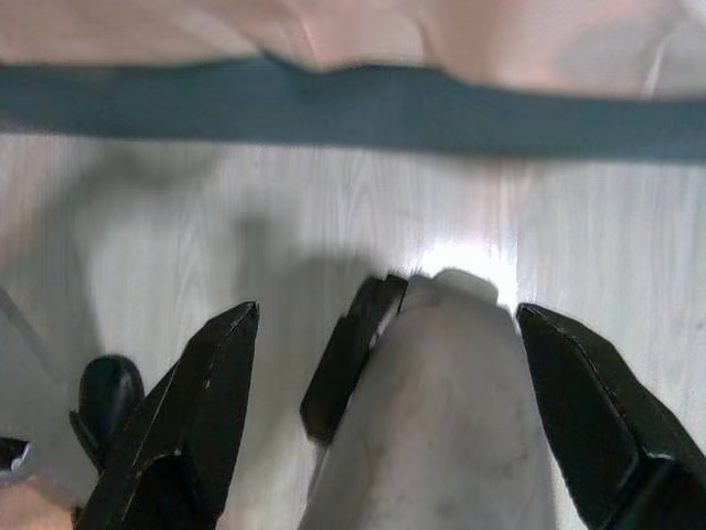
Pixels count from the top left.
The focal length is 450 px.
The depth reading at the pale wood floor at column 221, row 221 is 553 mm.
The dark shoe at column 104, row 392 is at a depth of 535 mm.
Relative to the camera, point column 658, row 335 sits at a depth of 504 mm.
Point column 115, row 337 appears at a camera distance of 555 mm.
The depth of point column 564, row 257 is 516 mm.
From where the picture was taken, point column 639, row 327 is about 504 mm away.
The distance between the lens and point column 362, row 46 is 247 mm.
